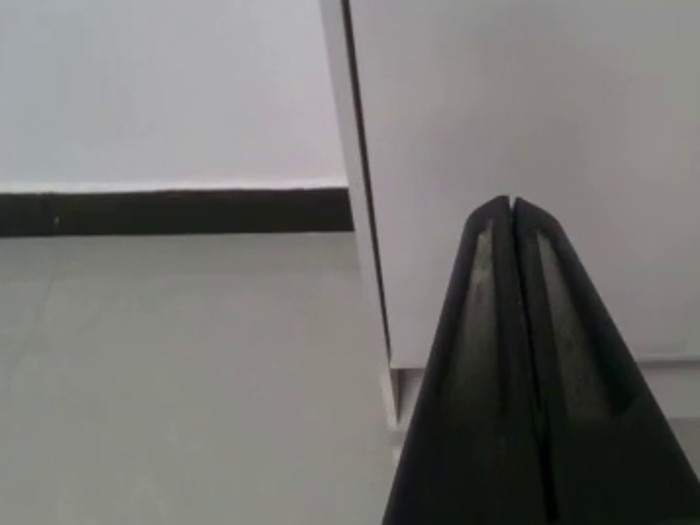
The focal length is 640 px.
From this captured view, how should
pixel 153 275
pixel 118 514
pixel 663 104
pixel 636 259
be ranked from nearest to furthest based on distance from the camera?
pixel 663 104 < pixel 636 259 < pixel 118 514 < pixel 153 275

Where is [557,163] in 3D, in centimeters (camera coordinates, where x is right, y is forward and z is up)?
(9.7, 28.8, 4.6)

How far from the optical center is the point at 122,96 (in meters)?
0.562

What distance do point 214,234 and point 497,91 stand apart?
1.493 feet

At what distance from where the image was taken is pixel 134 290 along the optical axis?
64.6cm

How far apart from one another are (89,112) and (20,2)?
97 mm

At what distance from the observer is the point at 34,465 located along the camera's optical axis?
566 millimetres

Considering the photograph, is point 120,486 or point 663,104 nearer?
point 663,104

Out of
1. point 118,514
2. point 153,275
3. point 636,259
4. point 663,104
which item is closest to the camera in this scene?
point 663,104

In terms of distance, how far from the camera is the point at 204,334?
0.612 meters

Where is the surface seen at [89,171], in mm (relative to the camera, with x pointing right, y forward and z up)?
(-232, 626, 83)

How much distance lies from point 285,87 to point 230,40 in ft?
0.180

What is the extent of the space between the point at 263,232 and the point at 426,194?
372mm

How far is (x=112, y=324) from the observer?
2.062ft

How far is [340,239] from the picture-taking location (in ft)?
2.139

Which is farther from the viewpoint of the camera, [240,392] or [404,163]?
[240,392]

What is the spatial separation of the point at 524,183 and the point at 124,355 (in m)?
0.434

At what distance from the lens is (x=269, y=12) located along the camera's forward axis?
49.0 cm

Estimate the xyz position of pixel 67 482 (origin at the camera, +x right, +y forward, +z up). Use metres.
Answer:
(-0.219, 0.553, -0.174)

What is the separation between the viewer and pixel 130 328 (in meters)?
0.625

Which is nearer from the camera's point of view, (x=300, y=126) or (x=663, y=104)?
(x=663, y=104)

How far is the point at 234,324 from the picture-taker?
0.614 metres

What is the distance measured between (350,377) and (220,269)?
17.2cm
